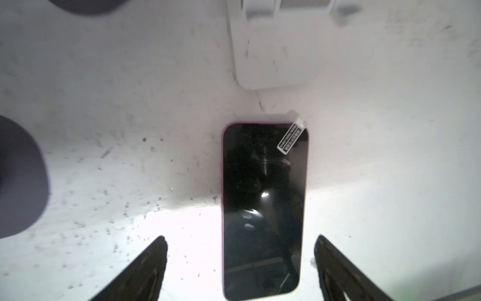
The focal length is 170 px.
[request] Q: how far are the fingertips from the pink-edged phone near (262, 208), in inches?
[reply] 2.0 in.
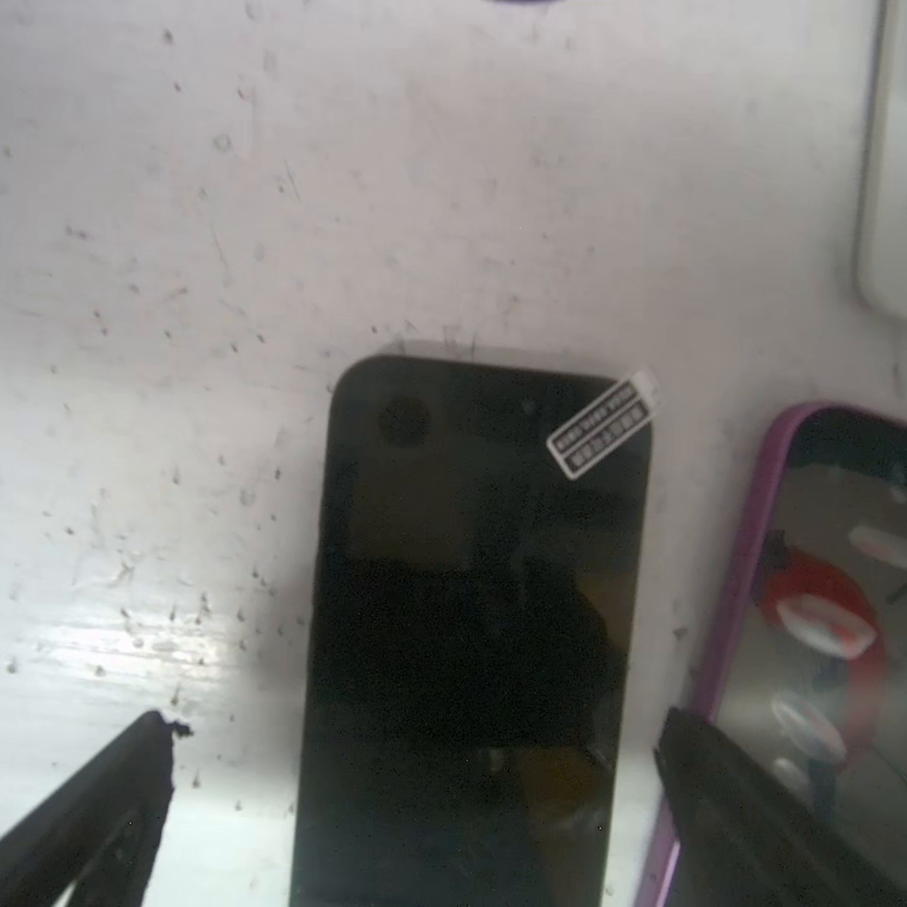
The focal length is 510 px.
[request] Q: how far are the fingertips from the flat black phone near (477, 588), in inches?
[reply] 1.3 in.
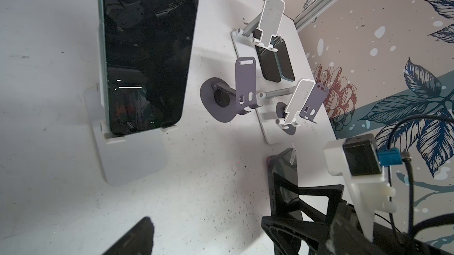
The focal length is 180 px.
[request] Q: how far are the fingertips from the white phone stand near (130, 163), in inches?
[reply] 6.9 in.
